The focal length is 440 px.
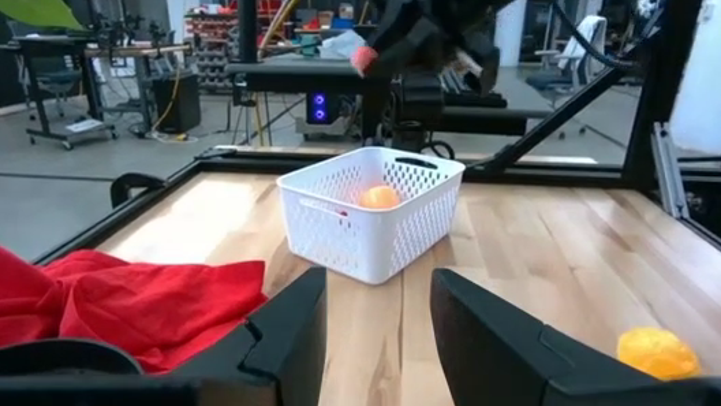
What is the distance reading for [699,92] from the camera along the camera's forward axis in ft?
11.146

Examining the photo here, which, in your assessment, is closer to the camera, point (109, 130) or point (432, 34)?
point (432, 34)

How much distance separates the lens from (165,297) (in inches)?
14.57

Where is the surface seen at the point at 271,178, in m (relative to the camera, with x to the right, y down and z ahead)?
(-0.150, -0.041, 0.732)

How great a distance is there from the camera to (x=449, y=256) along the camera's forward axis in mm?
500

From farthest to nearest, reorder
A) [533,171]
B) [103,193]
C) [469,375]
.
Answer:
[103,193] > [533,171] > [469,375]

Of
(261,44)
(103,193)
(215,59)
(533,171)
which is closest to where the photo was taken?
(533,171)

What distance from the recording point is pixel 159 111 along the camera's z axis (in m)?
3.635

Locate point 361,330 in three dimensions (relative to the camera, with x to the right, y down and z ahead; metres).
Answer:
(0.000, 0.109, 0.379)

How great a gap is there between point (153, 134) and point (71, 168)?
79.8cm

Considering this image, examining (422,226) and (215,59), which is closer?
(422,226)

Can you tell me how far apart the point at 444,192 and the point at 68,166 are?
341.5 cm

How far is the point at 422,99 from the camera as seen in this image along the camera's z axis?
69.3 centimetres

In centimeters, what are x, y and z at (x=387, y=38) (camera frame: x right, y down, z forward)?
(2.6, -16.0, 43.7)

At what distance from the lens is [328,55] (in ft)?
4.076

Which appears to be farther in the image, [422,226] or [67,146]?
[67,146]

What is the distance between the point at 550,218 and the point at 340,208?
0.328 metres

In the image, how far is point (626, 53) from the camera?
66.9cm

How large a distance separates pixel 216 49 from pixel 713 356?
15.938ft

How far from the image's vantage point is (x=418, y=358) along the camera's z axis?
0.348 metres

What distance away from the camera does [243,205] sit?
62.4cm

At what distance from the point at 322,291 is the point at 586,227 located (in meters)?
0.569

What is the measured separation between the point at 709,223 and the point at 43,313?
87.3 centimetres
